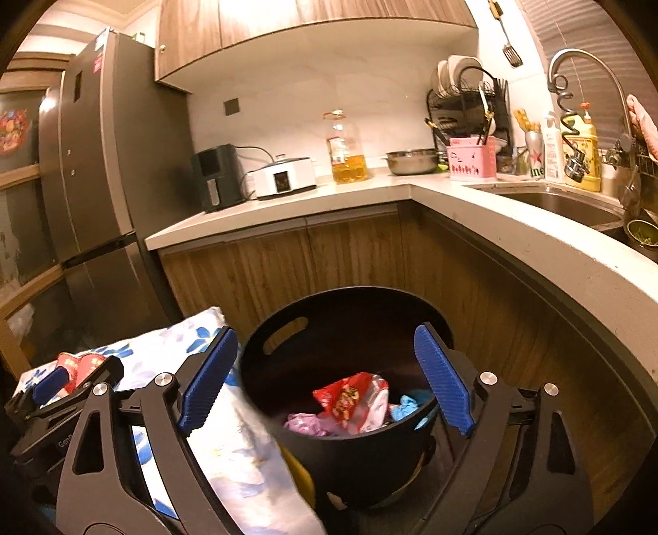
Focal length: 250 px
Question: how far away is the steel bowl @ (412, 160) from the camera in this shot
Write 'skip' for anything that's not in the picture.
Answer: 38 inches

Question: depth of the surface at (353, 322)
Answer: 14 inches

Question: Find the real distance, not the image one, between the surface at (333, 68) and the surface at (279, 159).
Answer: 24 inches

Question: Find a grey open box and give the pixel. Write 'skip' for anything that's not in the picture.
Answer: skip

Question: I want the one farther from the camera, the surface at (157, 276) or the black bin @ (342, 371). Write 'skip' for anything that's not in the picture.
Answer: The surface at (157, 276)

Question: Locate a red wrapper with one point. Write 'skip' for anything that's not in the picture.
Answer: (348, 397)

